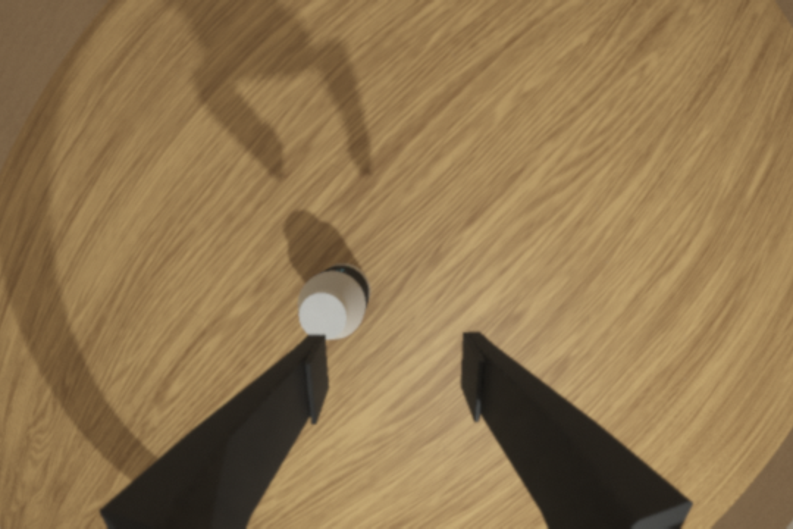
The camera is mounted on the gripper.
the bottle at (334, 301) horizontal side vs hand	left
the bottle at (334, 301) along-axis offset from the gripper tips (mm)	83
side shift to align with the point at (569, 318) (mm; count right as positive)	+166
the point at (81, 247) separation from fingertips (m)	0.40
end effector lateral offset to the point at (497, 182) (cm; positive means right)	+9
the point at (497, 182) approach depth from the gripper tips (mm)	183
